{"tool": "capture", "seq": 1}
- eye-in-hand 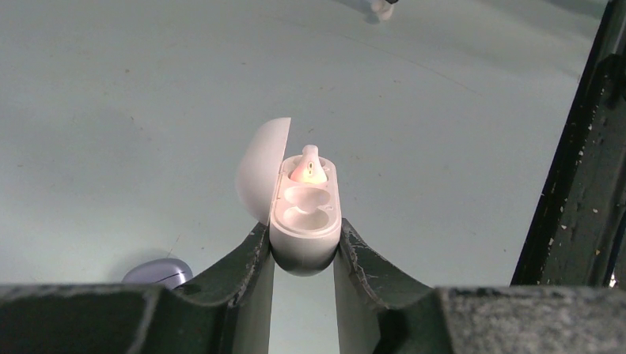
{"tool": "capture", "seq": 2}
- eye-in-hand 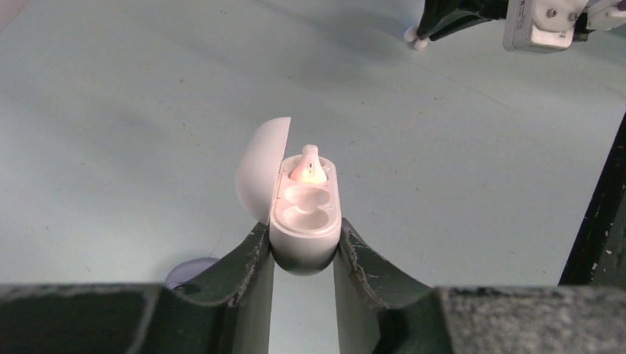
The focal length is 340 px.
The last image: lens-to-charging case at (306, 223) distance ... 0.115 m
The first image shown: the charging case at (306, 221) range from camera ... 0.115 m
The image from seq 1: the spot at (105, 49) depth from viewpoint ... 0.376 m
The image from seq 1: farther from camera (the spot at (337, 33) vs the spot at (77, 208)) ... the spot at (337, 33)
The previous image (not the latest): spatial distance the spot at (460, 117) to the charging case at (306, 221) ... 0.308 m
